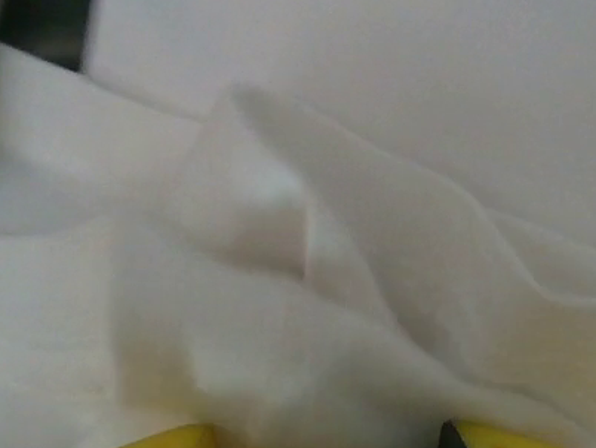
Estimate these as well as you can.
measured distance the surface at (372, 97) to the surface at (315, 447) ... 6.7 centimetres
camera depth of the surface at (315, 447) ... 9.3 centimetres
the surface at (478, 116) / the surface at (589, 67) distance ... 2.1 centimetres
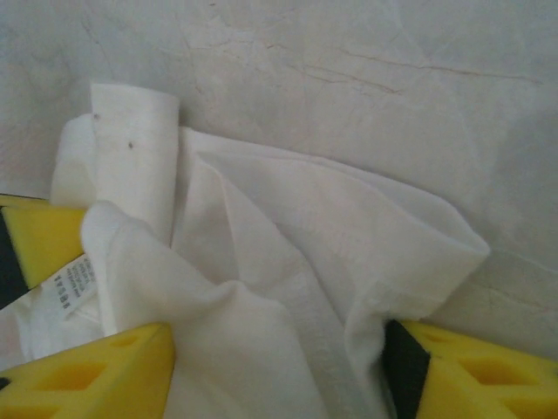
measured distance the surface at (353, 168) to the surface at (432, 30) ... 3.7 centimetres
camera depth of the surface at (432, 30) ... 7.9 centimetres
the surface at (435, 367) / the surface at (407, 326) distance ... 1.8 centimetres
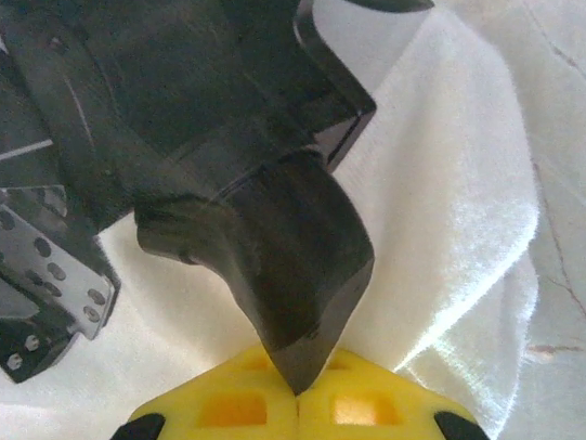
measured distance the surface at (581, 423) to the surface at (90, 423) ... 13.7 centimetres
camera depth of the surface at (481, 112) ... 8.0 centimetres
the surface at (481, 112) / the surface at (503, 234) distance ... 2.4 centimetres
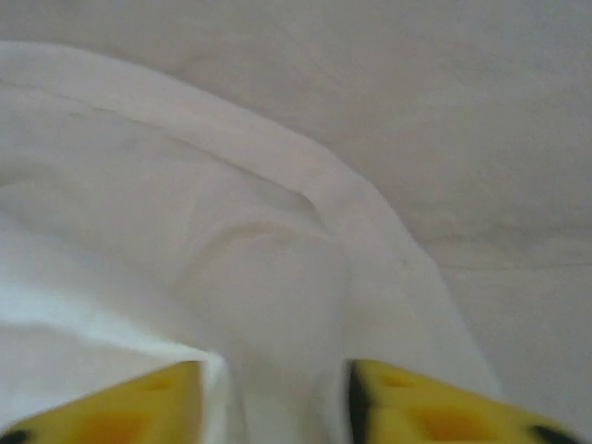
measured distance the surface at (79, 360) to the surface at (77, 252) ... 5.4 centimetres
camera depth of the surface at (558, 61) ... 19.9 centimetres
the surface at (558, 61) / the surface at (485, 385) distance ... 14.4 centimetres
